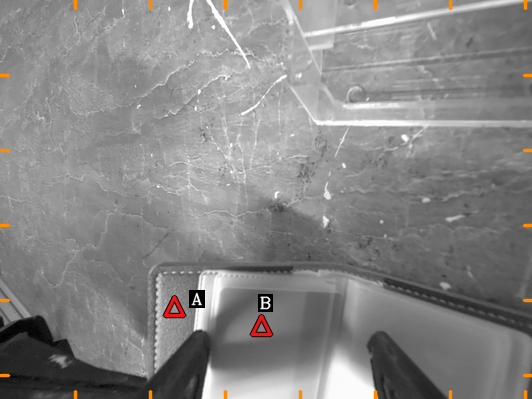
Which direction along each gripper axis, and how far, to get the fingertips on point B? 0.010 m to the left, 0.016 m up, 0.006 m back.
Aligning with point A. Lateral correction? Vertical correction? 0.045 m to the left, 0.014 m up.
